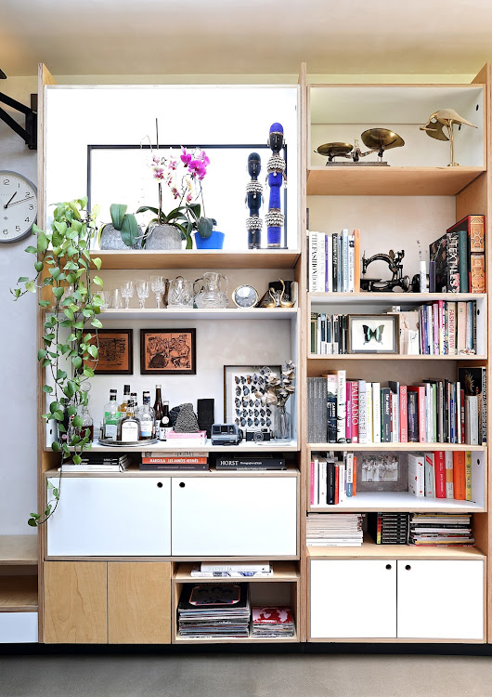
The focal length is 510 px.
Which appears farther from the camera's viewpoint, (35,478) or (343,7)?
(35,478)

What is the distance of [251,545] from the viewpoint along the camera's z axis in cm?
235

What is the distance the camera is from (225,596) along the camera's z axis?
2.48 m

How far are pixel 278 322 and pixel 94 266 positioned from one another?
99 cm

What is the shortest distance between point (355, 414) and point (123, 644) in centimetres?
153

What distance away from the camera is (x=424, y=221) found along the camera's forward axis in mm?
2750

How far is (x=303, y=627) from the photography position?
235cm

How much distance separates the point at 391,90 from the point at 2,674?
323 centimetres

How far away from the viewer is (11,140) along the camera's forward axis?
9.23ft

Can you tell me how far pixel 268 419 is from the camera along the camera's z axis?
2.65m

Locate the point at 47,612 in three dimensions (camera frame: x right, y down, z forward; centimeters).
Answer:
(-91, 121, 234)

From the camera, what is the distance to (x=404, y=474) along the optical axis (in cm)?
271

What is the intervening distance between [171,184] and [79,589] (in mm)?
1981

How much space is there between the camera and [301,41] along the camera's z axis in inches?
99.4

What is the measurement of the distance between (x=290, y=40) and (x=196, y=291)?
1.31 metres

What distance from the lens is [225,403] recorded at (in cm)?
269

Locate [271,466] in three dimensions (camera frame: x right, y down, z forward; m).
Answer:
(0.12, 0.55, 2.38)

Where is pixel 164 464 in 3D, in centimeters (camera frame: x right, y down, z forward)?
(-38, 54, 238)

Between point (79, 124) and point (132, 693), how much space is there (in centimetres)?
272
